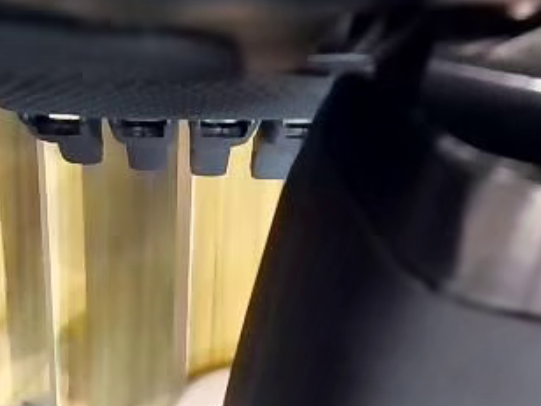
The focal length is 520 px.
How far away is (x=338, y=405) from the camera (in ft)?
0.182

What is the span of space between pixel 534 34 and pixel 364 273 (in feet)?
0.081

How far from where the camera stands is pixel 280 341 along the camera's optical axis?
2.40 inches

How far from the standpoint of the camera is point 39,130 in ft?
0.387

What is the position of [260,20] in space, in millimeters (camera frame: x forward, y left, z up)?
(46, 1, 16)

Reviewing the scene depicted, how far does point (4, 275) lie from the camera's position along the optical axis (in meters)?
0.544

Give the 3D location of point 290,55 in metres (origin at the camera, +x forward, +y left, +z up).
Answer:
(0.054, -0.002, 0.015)

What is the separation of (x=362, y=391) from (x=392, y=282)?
1.2 centimetres

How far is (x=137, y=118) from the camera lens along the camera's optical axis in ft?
0.325

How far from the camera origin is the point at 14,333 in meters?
0.557

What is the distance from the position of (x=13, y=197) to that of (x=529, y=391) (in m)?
0.561

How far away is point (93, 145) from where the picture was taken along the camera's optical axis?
5.18 inches

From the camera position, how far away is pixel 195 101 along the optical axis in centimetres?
8.0

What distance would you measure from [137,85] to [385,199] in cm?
3.8

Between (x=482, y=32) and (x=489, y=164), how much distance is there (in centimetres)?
1.1

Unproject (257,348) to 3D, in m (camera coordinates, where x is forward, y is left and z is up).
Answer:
(0.066, 0.002, -0.019)

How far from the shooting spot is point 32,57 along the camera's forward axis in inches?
2.14

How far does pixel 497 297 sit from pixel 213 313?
0.240 m
